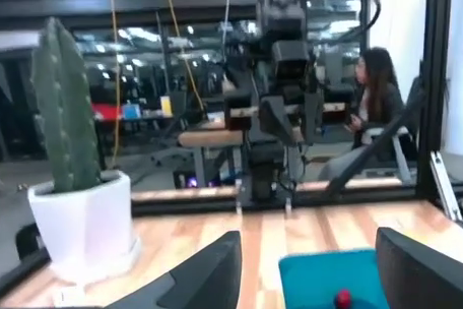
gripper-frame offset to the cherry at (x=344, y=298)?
Move 71 millimetres to the right, 207 millimetres down and 231 millimetres forward.
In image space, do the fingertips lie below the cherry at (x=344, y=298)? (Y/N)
N.
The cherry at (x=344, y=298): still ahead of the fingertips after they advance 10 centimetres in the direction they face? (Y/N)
Y
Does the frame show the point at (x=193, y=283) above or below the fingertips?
The point at (x=193, y=283) appears below the fingertips in the frame.
